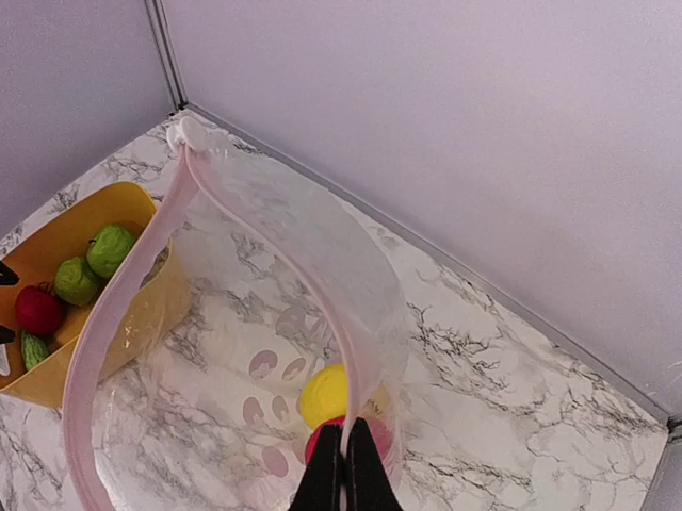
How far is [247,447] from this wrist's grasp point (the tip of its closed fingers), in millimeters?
323

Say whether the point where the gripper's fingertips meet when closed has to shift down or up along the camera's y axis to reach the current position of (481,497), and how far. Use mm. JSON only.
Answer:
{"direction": "down", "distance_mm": 214}

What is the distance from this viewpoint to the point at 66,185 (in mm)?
693

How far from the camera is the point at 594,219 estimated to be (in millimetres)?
315

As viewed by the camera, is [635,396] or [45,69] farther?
[45,69]

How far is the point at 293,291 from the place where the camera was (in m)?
0.452

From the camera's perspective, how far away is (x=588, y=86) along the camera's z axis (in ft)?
0.797

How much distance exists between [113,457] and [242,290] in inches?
10.72

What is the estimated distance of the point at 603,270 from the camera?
337 mm

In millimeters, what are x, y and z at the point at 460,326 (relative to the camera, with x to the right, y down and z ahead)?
(163, 94, 440)

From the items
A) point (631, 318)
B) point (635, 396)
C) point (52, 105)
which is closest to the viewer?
point (631, 318)

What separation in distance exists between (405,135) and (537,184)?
17.5cm

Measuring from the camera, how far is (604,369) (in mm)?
384

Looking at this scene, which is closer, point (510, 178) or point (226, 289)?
point (510, 178)

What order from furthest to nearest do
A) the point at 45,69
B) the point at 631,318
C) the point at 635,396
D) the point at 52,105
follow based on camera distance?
1. the point at 52,105
2. the point at 45,69
3. the point at 635,396
4. the point at 631,318

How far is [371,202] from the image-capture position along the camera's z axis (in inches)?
22.38

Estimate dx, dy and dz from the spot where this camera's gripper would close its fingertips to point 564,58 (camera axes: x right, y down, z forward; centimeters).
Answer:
(20.0, -22.0, 15.0)

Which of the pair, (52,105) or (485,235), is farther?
(52,105)

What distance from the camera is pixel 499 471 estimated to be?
329mm

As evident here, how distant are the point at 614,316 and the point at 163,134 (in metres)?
0.865

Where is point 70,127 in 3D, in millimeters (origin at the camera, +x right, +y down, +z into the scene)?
(-578, -277, 638)

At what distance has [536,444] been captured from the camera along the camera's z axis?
1.122 ft

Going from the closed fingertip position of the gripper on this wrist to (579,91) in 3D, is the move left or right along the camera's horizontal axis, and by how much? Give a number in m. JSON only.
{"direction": "right", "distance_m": 0.217}

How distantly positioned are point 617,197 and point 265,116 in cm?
56.2

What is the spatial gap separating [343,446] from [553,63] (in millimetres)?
336

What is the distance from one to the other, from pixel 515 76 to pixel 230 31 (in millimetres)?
478

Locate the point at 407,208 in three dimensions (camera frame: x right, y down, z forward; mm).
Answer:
(109, -64, 521)
